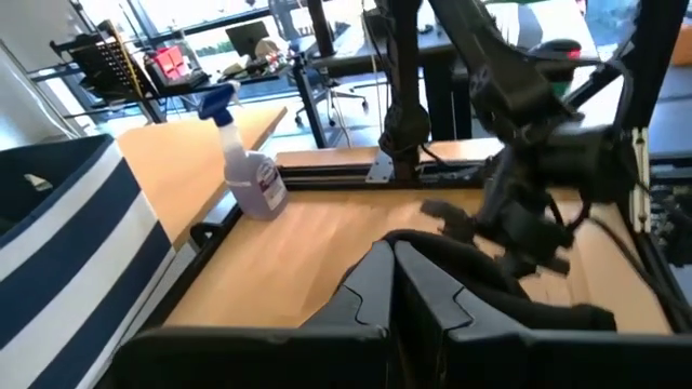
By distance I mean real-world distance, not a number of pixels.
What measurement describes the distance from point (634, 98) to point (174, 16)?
3.786 m

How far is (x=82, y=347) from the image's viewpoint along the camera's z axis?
482 millimetres

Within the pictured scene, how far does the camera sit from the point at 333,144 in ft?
8.038

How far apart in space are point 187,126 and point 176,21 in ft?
8.815

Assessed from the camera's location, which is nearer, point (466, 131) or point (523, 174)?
point (523, 174)

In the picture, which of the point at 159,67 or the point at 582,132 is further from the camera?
the point at 159,67

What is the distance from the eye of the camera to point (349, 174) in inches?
31.58

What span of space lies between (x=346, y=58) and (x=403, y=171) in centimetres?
52.7

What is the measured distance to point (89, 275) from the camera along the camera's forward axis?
19.16 inches

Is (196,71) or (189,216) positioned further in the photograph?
(196,71)

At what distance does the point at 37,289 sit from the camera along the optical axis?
0.420 m

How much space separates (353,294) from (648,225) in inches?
24.84

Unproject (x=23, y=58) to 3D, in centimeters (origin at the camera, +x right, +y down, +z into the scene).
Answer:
(-329.9, -141.2, 351.1)

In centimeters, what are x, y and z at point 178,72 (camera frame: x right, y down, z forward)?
(-110.9, -81.7, 226.2)

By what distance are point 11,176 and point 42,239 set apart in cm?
32.5

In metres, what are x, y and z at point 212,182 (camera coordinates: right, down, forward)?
(-0.341, -0.041, 0.870)

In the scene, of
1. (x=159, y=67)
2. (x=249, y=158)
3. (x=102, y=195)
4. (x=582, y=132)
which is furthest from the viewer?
(x=159, y=67)

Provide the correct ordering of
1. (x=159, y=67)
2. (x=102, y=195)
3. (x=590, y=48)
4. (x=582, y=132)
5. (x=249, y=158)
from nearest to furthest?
(x=582, y=132) < (x=102, y=195) < (x=249, y=158) < (x=590, y=48) < (x=159, y=67)

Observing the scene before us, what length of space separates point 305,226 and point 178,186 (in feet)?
1.309

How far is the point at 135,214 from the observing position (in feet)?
1.903

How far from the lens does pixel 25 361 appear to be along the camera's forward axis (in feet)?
1.371

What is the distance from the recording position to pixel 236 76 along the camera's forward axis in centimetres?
187.6

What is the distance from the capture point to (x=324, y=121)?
2663 mm
